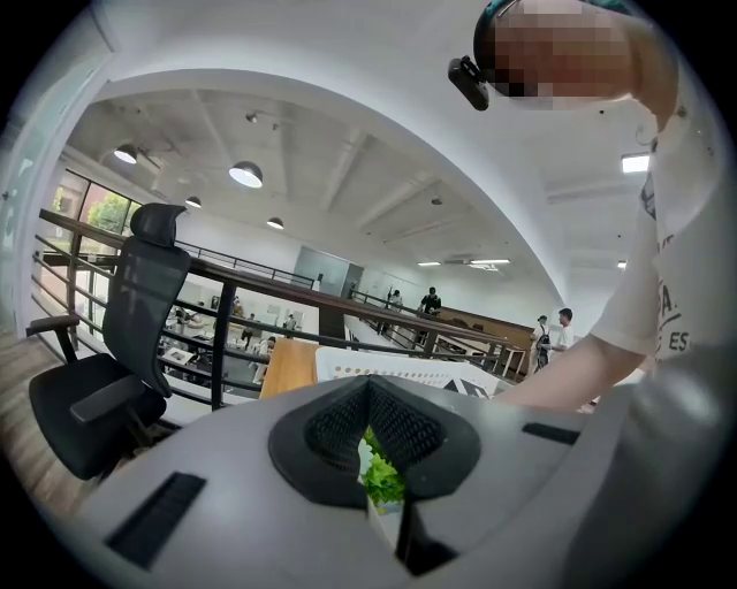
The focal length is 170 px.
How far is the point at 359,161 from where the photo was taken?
3.333 m

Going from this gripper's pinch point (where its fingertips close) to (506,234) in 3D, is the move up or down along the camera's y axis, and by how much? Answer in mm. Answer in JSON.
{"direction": "up", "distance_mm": 756}

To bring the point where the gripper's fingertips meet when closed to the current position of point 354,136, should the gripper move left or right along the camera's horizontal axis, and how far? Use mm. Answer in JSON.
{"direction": "left", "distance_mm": 251}

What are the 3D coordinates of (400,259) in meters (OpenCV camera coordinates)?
(1.298, -1.275, 6.628)

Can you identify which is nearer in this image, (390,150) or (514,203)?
(514,203)

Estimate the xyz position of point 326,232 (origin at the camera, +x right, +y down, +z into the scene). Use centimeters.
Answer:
(-156.4, -230.0, 645.4)

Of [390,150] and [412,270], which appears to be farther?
[412,270]

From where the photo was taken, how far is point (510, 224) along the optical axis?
1.521 m

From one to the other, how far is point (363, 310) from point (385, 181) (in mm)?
3991

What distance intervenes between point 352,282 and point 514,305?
5.777 metres

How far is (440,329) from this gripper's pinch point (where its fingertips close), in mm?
1267

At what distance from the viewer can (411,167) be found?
304.5 cm

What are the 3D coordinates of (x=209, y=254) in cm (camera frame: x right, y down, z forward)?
(-586.0, -138.7, 507.4)

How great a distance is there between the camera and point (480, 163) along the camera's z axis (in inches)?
50.17

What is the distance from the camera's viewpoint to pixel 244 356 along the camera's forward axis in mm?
795

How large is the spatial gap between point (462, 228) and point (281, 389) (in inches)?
201.47

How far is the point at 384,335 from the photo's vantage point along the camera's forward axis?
4635mm

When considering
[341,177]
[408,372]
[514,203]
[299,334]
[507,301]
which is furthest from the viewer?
[507,301]

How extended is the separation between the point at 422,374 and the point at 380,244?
21.640ft

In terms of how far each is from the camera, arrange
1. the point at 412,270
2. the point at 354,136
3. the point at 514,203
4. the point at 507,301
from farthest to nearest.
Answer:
the point at 412,270 → the point at 507,301 → the point at 354,136 → the point at 514,203

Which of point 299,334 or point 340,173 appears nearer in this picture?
point 299,334

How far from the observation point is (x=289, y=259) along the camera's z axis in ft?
20.720

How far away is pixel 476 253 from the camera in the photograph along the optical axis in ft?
17.126

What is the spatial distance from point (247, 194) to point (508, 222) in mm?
7230

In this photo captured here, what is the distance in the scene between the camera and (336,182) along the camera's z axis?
428.6cm

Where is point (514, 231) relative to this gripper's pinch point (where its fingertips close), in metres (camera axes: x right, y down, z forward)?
(1.707, -0.757, 1.497)

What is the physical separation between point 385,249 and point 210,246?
6690 millimetres
